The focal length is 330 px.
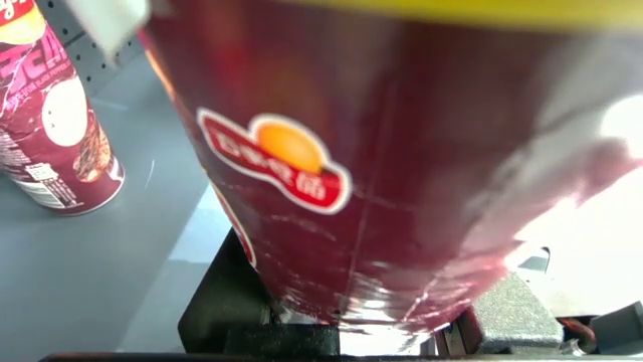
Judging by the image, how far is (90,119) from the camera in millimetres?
233

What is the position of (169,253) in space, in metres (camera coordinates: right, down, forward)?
(-0.112, 0.050, 0.241)

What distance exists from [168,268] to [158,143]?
13.0 centimetres

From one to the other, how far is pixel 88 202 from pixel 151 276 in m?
0.081

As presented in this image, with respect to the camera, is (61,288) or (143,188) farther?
(143,188)

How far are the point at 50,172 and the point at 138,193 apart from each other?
0.061 metres

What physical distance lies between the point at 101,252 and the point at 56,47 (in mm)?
137

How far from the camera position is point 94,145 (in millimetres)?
242

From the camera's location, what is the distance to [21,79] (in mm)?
185

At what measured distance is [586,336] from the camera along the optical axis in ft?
0.947

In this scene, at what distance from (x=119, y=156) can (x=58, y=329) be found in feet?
0.485

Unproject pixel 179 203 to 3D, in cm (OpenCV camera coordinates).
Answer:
(-11.7, 1.5, 27.1)

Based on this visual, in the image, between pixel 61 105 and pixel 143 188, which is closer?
pixel 61 105

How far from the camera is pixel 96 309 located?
207 mm

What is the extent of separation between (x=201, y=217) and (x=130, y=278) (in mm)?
66

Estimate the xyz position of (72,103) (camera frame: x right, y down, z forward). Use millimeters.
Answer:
(-164, -55, 215)

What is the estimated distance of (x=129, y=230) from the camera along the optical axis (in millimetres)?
247

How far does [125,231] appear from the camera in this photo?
24.6cm

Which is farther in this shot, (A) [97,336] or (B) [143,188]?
(B) [143,188]

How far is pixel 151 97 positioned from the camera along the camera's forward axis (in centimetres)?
33.9

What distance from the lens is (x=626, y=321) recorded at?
0.261m
